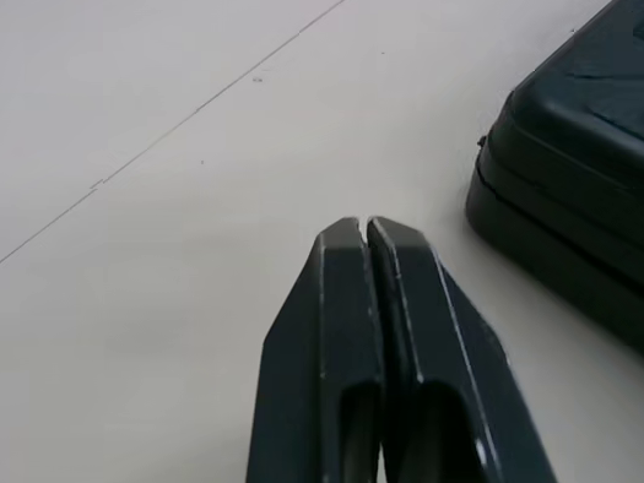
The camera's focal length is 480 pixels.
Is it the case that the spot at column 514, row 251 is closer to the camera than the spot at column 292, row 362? No
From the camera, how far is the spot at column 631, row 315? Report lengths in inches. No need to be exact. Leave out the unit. 5
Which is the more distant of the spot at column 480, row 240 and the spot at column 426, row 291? spot at column 480, row 240
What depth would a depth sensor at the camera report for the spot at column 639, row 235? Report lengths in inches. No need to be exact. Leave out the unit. 5
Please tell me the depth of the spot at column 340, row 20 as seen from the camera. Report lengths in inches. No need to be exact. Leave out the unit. 10
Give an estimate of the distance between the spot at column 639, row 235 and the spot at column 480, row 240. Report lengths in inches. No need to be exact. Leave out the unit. 2
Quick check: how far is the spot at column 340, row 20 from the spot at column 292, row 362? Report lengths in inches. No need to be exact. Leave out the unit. 10
